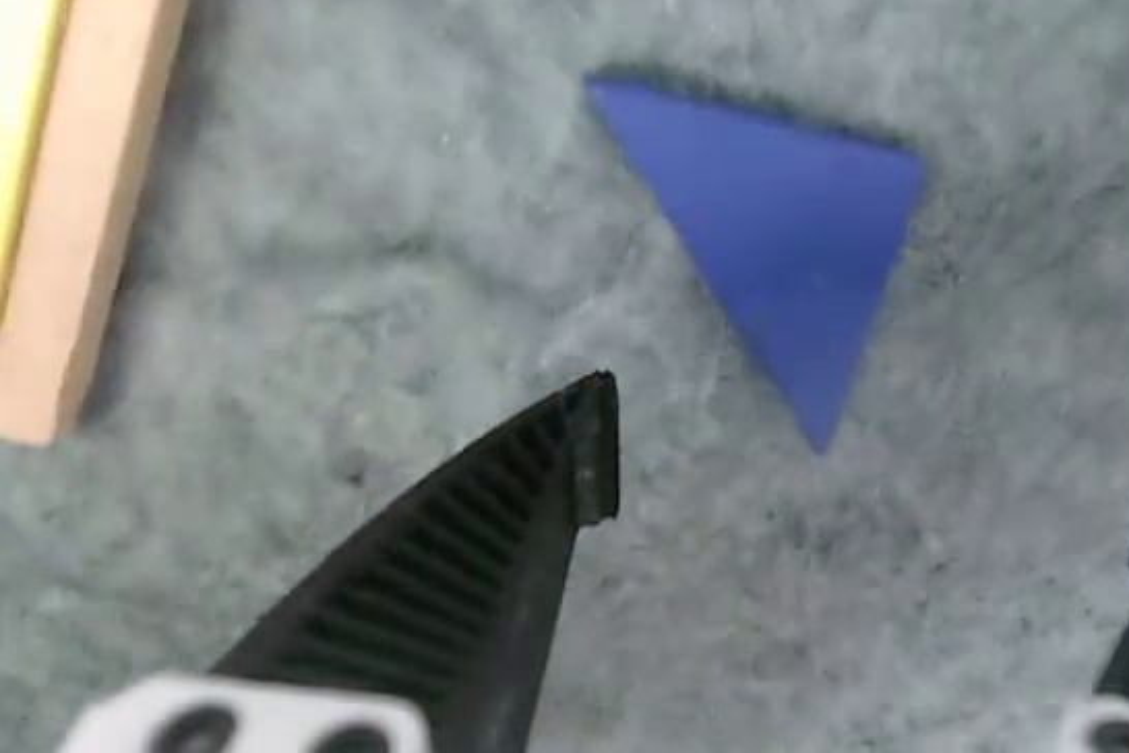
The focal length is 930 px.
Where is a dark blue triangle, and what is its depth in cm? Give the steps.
Location: (788, 214)
Edge pixels: (700, 270), (889, 147)
Span in the image = √((889 − 700)² + (270 − 147)²) = 225 px
Physical span ≈ 3.2 cm
Depth = focal length × physical span / span in the image = 930 × 3.2 / 225 = 13.2 cm
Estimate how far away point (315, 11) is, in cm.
12.5
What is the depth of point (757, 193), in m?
0.129
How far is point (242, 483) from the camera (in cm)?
15.1
